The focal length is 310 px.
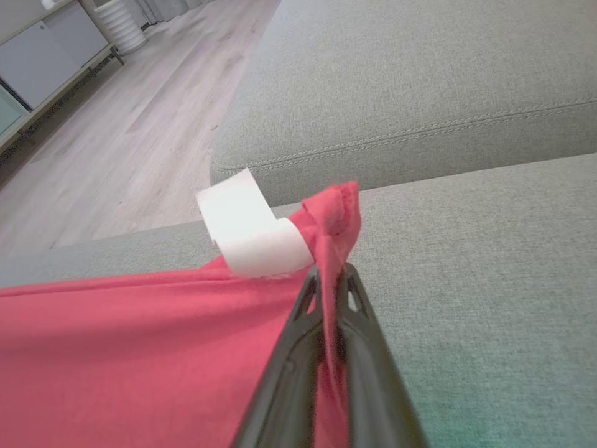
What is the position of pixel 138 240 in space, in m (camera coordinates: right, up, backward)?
(-0.161, -0.017, -0.323)

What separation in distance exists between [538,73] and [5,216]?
6.441 ft

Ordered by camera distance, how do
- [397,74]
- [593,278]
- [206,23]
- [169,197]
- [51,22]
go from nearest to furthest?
[593,278]
[397,74]
[169,197]
[51,22]
[206,23]

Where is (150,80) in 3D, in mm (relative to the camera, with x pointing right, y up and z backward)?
(-907, 879, -2026)

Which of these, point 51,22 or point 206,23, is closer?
point 51,22

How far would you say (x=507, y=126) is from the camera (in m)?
0.287

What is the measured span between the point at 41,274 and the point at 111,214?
0.896 meters

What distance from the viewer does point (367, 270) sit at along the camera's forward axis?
0.179 m

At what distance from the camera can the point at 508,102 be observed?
287 mm

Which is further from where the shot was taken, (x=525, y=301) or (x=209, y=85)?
(x=209, y=85)

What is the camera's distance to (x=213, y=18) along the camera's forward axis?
8.400 feet

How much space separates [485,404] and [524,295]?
2.26 inches

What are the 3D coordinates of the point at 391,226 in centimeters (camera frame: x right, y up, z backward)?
(6.3, -0.1, -20.3)

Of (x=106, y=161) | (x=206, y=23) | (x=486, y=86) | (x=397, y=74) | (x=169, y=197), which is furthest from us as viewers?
(x=206, y=23)

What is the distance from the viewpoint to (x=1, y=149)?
6.508 feet

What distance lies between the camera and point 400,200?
8.89 inches

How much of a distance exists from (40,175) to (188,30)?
166.1 cm

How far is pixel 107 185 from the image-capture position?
50.34 inches

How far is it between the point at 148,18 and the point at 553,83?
3.887 meters

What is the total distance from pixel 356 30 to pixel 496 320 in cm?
45.3

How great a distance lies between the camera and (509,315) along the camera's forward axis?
0.433ft

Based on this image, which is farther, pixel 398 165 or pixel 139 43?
pixel 139 43

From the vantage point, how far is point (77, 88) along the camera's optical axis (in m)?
2.623
